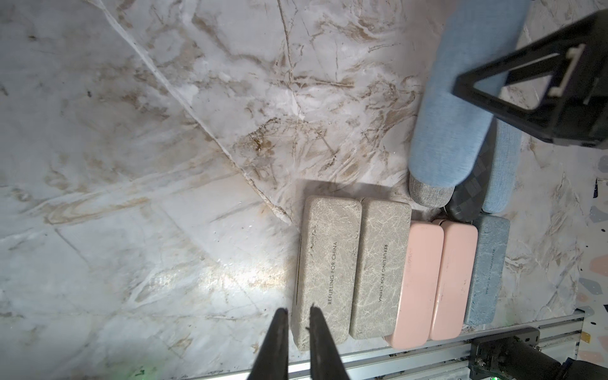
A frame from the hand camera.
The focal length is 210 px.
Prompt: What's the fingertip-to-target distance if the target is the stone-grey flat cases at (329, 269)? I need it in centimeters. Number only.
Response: 14.3

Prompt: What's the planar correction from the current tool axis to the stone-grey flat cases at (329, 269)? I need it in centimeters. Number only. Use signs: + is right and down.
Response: 3.2, 8.3

